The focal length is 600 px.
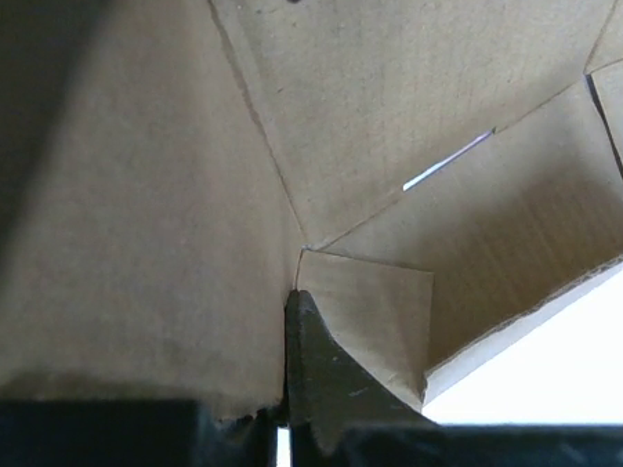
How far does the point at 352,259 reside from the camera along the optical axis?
0.554 ft

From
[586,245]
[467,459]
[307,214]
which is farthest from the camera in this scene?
[586,245]

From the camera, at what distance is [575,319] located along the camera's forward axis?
0.597 ft

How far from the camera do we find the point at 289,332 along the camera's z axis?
0.384 feet

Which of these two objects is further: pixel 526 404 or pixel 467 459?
pixel 526 404

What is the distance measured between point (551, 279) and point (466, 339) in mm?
31

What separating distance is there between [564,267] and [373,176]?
66 millimetres

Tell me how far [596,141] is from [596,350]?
63 mm

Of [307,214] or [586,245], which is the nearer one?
[307,214]

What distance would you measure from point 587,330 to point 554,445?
0.166m

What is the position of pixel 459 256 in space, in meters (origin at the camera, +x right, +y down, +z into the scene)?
(0.042, 0.006, 0.174)

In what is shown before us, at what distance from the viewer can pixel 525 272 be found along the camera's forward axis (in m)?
0.178

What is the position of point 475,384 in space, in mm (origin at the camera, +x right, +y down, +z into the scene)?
(49, 45, 180)

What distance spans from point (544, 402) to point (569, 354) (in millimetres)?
16

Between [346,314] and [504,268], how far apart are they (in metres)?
0.049

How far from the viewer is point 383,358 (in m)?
0.173

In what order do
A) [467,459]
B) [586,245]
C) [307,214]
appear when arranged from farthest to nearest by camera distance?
[586,245]
[307,214]
[467,459]

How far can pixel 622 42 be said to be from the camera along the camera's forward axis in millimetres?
167

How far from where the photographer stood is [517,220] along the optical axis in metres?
0.176

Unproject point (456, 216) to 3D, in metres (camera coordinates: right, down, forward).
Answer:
(0.041, -0.005, 0.173)

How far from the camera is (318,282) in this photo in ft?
0.548

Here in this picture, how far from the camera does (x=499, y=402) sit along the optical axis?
0.594ft

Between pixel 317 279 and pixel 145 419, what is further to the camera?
pixel 317 279
